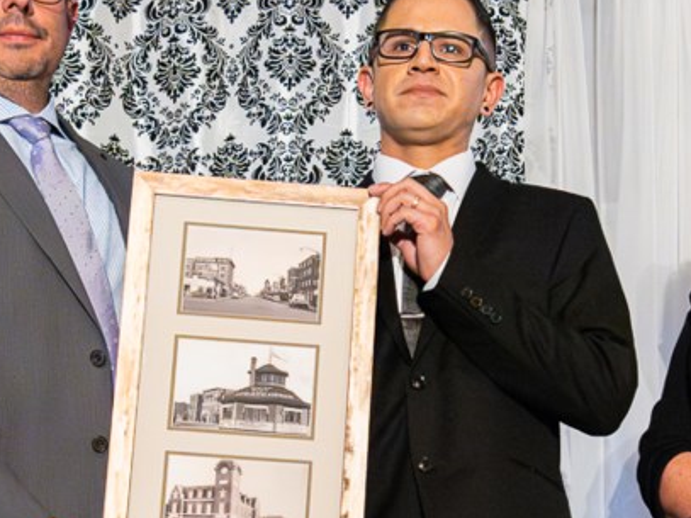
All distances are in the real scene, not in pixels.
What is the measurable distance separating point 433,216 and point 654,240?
6.49ft

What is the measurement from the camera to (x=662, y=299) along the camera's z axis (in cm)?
392

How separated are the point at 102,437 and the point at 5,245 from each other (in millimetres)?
287

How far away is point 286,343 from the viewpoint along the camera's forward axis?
205 cm

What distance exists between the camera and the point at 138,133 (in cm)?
403

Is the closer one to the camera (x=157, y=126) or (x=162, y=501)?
(x=162, y=501)

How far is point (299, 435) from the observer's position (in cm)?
201

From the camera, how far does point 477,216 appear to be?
2218mm

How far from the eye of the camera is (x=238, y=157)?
4.01 m

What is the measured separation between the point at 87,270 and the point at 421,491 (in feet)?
1.84

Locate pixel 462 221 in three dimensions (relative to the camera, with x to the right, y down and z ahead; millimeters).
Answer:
(167, -53, 2205)

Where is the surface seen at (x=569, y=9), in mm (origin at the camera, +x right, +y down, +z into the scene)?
(581, -646, 4034)

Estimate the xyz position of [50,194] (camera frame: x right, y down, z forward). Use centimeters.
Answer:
(-41, -9, 221)

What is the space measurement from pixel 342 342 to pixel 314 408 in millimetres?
95

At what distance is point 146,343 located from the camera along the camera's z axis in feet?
6.69

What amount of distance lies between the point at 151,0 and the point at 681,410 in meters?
2.24

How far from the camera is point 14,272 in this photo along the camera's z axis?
2089 mm

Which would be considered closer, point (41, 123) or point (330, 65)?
point (41, 123)

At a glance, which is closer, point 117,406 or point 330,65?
point 117,406

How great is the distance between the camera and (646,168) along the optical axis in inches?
156

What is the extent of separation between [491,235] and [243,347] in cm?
40
